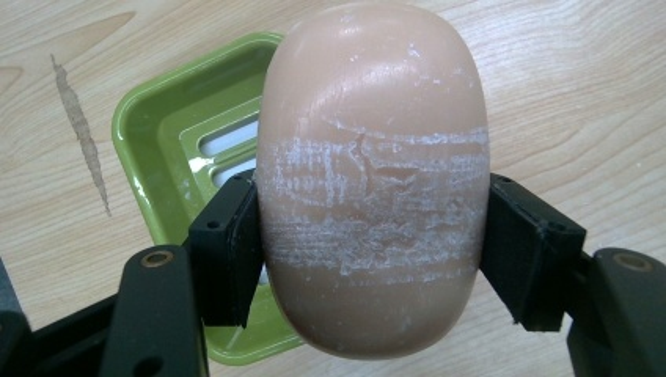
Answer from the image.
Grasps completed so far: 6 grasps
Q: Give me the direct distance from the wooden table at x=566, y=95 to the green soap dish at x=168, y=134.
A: 19.7 centimetres
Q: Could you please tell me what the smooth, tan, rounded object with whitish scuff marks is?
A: It appears to be a bar of soap.
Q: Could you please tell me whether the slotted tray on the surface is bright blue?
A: No, it is green.
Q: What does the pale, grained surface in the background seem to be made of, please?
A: Wood or wood-look laminate.
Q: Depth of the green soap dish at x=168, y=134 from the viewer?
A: 16.9 centimetres
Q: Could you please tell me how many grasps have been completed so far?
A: So far, 6 grasps have been completed.
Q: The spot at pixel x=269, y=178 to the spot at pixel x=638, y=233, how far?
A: 18.6 centimetres
